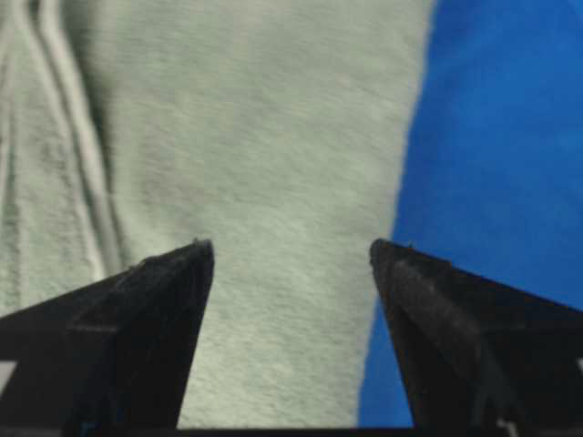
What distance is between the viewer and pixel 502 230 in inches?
12.05

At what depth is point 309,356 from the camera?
0.261m

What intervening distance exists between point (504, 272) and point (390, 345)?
70mm

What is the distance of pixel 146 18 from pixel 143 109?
0.041 meters

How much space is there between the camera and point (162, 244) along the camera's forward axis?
0.266 metres

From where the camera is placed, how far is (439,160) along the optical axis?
30.3 cm

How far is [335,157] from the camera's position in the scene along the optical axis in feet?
0.852

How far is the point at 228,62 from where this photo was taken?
0.262 metres

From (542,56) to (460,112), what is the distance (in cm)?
5.3

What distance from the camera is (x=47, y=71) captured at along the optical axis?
25.9 centimetres

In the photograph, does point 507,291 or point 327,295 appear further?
point 327,295

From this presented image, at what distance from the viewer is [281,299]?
0.260 meters

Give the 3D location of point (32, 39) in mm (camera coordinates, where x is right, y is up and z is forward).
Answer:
(-111, 82, 258)

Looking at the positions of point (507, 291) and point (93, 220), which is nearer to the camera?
point (507, 291)

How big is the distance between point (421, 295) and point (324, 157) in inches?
6.17

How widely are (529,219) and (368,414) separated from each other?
0.430 feet

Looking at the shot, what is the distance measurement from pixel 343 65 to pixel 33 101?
0.450 ft

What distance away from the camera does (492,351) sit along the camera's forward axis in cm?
8.0

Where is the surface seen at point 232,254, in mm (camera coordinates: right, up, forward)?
(-24, -12, 262)

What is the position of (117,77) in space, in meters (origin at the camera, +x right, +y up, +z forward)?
(-0.076, 0.067, 0.266)
